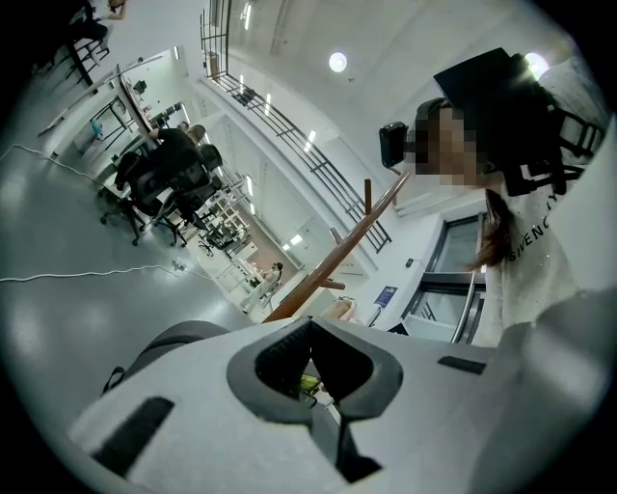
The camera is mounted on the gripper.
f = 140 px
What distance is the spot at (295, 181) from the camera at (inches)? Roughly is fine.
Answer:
123 in.
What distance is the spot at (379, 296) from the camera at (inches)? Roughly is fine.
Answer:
99 in.
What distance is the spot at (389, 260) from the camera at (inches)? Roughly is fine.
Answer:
124 in.
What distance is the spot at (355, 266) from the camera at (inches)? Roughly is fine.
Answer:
140 in.
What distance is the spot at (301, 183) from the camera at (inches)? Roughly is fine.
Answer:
124 in.
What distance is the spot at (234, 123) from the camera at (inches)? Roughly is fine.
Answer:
115 in.
